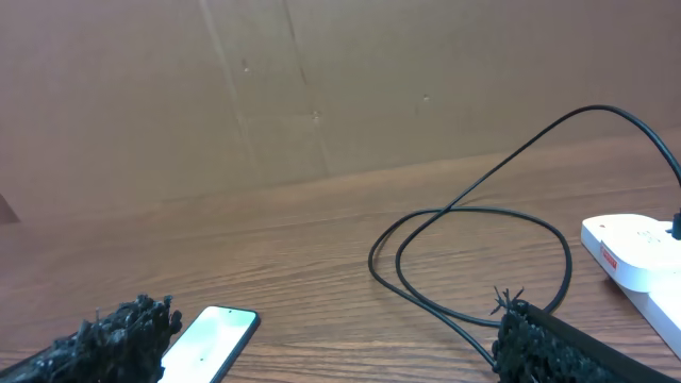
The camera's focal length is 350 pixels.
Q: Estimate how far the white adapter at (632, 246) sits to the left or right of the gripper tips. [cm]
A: 22.6 cm to the right
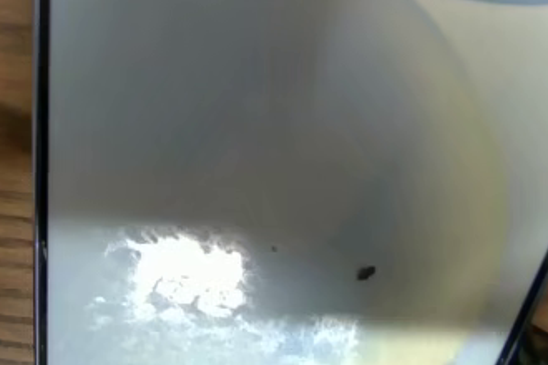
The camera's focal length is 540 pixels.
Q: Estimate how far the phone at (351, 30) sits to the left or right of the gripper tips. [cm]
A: 1.6 cm to the right
